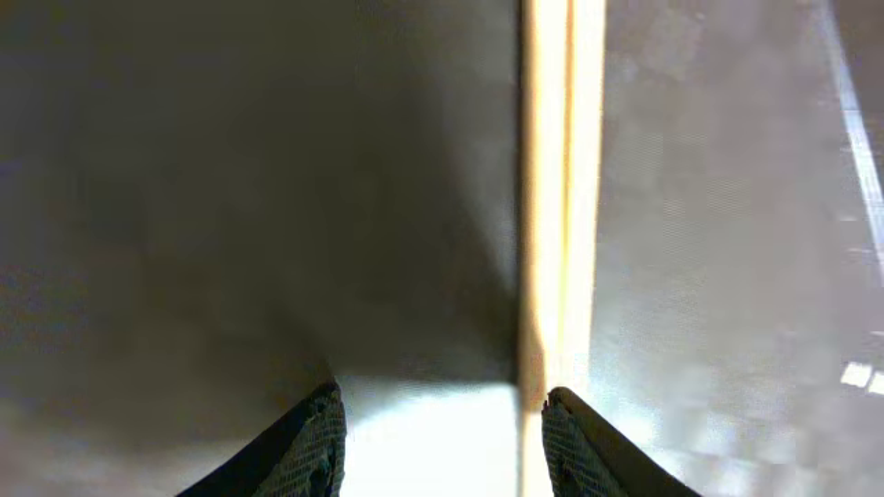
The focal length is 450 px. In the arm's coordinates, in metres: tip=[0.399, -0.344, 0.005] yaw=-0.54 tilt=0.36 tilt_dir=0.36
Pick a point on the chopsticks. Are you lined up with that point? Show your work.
Chopsticks: at (561, 207)
Going straight down, the gripper lands at: (433, 390)
Gap right in the picture ~ 0.028 m
Gap up in the picture ~ 0.041 m
Picture right, in the arm's axes = (cos(yaw), sin(yaw)) = (cos(-0.54), sin(-0.54)) = (0.858, -0.514)
Picture up, in the arm's axes = (-sin(yaw), cos(yaw)) = (0.514, 0.858)
Move = gap right * picture right + gap up * picture up = 0.028 * (0.858, -0.514) + 0.041 * (0.514, 0.858) = (0.045, 0.021) m
New position = tip + move = (0.399, -0.344) + (0.045, 0.021) = (0.444, -0.323) m
Length of the move = sqrt(0.045**2 + 0.021**2) = 0.050 m
Lined up (within 0.02 m)? 0.050 >= 0.02, so no
